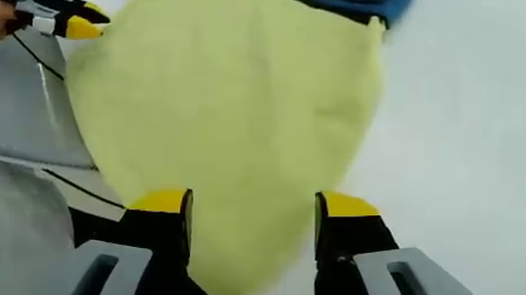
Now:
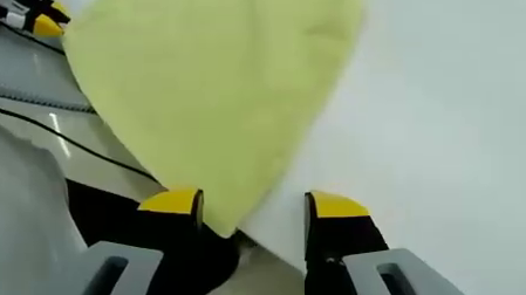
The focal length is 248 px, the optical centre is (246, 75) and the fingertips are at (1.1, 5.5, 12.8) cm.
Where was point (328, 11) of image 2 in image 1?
[344, 86]
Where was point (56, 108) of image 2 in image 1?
[59, 165]
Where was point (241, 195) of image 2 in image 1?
[247, 275]
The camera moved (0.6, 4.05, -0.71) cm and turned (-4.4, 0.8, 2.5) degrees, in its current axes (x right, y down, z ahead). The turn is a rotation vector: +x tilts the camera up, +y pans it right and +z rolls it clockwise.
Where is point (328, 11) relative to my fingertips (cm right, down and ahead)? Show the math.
In image 1: (344, 86)
Lens distortion: too large to triangulate
Depth ≈ 17.5 cm
Right of the camera ≈ 6.2 cm
Down from the camera ≈ -4.8 cm
Offset = (right, down, depth) - fingertips = (6.2, -4.8, 17.5) - (1.1, 5.5, 12.8) = (5.1, -10.3, 4.7) cm
Between the fingers? no
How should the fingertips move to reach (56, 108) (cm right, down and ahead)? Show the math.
In image 1: (59, 165)
Lens distortion: too large to triangulate
Depth ≈ 16.0 cm
Right of the camera ≈ -15.7 cm
Down from the camera ≈ 2.7 cm
Offset = (right, down, depth) - fingertips = (-15.7, 2.7, 16.0) - (1.1, 5.5, 12.8) = (-16.8, -2.8, 3.2) cm
Between the fingers? no
